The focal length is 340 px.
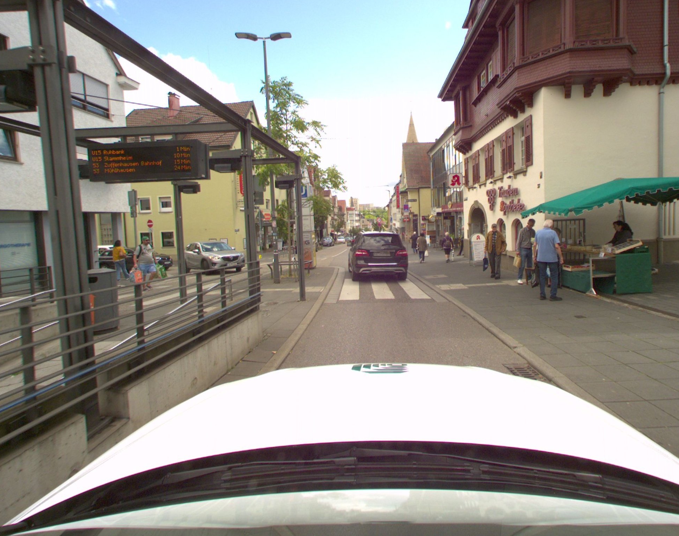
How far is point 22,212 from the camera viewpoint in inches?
490

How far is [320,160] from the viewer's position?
34.4 ft

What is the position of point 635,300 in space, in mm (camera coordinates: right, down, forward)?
(5932, 655, 6304)

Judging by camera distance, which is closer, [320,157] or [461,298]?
[461,298]

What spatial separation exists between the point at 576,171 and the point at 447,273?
18.1ft

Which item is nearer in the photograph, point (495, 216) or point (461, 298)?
point (461, 298)

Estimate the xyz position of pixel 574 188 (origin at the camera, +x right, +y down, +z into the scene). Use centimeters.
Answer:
(682, -226, 902)

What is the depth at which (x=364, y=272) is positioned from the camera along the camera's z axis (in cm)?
1101

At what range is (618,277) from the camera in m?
6.81

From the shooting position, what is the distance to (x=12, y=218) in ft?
39.6

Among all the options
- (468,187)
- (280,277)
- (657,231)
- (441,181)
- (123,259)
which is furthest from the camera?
(441,181)

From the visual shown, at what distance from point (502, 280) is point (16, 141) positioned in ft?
52.7

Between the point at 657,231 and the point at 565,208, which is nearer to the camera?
the point at 565,208

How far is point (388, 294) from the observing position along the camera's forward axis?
29.1 ft

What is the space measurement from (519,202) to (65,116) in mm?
11576

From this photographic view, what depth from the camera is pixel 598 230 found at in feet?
30.0

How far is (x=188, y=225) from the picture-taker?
93.1 ft

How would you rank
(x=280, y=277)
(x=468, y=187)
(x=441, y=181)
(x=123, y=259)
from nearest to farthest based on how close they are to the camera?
(x=280, y=277) < (x=123, y=259) < (x=468, y=187) < (x=441, y=181)

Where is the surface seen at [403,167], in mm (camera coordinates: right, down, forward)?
(9786, -15075, 49576)

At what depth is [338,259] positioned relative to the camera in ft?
74.4

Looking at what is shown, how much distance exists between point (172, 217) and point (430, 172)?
1250 inches

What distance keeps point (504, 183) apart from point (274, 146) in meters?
9.49

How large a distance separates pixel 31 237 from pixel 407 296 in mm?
12911
